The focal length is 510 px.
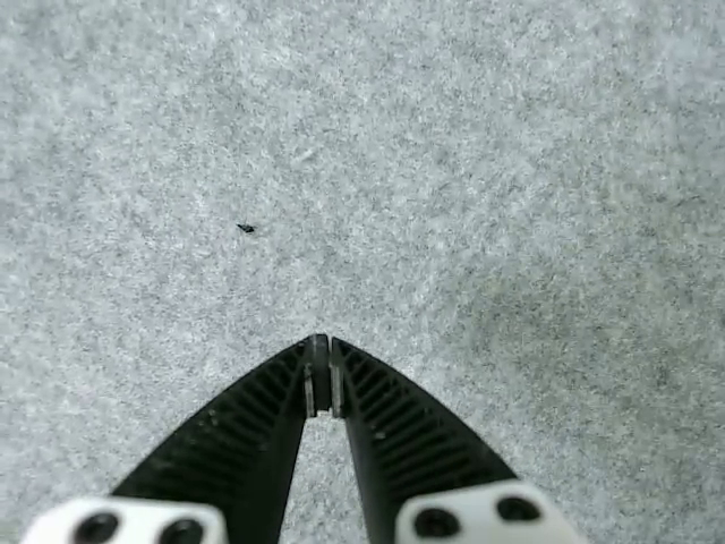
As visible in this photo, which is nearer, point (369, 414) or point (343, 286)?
point (369, 414)

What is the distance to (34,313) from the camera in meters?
0.22

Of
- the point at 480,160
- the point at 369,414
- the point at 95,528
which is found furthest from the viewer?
the point at 480,160

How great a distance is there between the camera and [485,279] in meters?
0.20

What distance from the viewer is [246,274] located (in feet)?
0.68

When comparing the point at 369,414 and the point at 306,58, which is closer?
the point at 369,414

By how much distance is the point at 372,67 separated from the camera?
0.659 ft

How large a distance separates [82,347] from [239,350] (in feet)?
0.22

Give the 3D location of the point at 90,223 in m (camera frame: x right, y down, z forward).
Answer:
(-0.106, -0.017, 0.212)

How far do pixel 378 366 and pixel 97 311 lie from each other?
0.486 feet

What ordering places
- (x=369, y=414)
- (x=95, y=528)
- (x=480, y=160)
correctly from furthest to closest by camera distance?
(x=480, y=160) > (x=369, y=414) > (x=95, y=528)

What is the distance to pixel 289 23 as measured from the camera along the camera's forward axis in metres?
0.20

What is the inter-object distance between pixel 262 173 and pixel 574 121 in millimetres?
122

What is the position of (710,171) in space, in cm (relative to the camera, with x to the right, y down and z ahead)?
(13.6, -3.5, 19.5)

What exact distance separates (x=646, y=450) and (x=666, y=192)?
10.0 centimetres

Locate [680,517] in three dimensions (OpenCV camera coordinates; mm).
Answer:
(130, 99, 202)

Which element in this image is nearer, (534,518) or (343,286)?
(534,518)

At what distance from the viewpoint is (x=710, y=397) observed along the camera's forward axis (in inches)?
7.81

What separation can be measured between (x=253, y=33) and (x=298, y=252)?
88mm

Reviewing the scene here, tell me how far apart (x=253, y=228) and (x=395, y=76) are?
0.268 ft

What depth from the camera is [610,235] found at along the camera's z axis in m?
0.20

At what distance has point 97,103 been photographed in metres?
0.21

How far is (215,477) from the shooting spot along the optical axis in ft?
0.27
